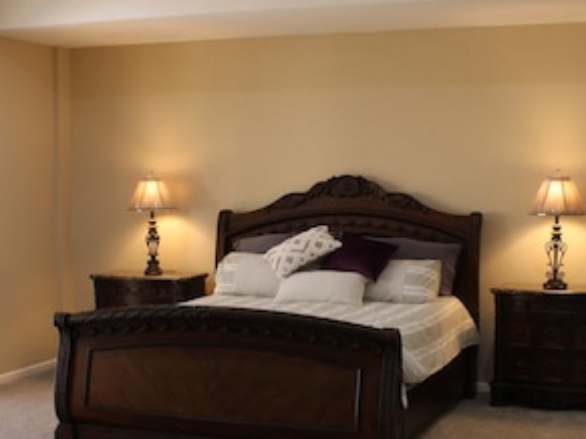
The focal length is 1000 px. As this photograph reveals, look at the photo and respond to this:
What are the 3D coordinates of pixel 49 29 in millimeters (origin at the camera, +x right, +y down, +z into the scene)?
(-1605, -1251, 6660)

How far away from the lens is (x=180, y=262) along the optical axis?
24.5ft

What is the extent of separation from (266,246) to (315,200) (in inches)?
18.7

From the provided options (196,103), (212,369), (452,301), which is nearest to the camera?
(212,369)

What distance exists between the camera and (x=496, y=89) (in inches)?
260

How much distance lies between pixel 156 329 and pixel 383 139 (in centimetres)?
249

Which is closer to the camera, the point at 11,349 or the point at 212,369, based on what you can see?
the point at 212,369

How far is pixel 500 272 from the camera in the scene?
260 inches

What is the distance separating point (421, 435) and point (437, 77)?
2.52 m

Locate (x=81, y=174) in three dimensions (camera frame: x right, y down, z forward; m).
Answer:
(-1.63, -0.35, 7.72)

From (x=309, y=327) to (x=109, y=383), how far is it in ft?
3.84

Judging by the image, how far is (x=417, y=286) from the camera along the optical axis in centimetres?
614

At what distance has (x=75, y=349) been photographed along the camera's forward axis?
208 inches

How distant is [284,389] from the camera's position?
4.80 metres

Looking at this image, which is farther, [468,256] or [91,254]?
[91,254]

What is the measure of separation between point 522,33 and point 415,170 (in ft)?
3.70

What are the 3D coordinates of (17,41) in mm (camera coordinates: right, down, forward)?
(-1946, -1254, 7131)

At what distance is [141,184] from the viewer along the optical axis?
7248mm

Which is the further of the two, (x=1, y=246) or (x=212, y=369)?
(x=1, y=246)

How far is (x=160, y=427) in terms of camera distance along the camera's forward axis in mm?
5057

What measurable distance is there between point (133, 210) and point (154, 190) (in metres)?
0.34

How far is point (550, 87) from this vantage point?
21.2ft

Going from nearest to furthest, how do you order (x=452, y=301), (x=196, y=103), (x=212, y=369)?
(x=212, y=369)
(x=452, y=301)
(x=196, y=103)
